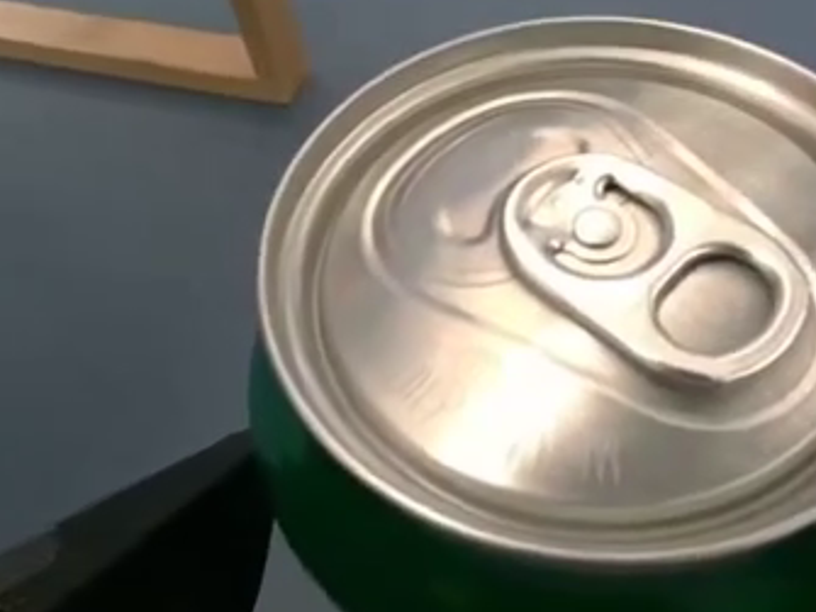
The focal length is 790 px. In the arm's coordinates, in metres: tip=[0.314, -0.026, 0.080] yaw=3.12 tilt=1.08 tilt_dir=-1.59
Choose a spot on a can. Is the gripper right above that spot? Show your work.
Can: pixel (612, 259)
Going straight down, the gripper lands at: (543, 469)
Error right in the picture ≈ 0.004 m
Error up in the picture ≈ -0.001 m
Picture right, in the arm's axes = (cos(yaw), sin(yaw)) = (cos(3.12), sin(3.12)) = (-1.000, 0.022)
Picture up, in the arm's axes = (-sin(yaw), cos(yaw)) = (-0.022, -1.000)
Move = error right × picture right + error up × picture up = 0.004 × (-1.000, 0.022) + (-0.001) × (-0.022, -1.000) = (-0.004, 0.001) m
Goal = tip + move = (0.314, -0.026) + (-0.004, 0.001) = (0.310, -0.025) m
Distance to move = √((-0.004)² + 0.001²) = 0.004 m
Lined up (within 0.02 m)? 0.004 < 0.02, so yes
